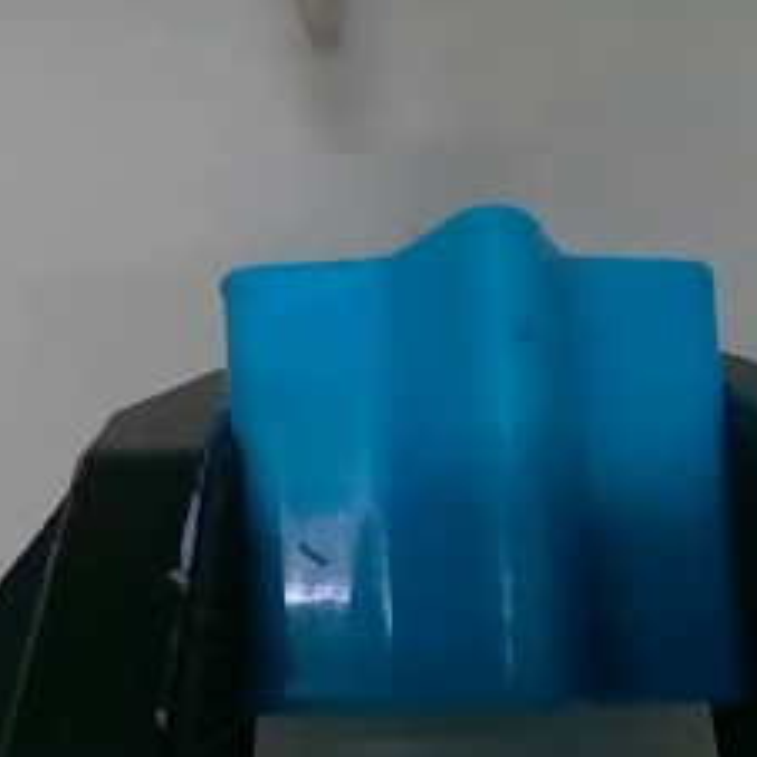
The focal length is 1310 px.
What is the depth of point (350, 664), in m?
0.077
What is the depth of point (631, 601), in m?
0.078
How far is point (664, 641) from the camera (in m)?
0.078
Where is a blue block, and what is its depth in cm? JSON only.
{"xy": [477, 417], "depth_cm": 7.7}
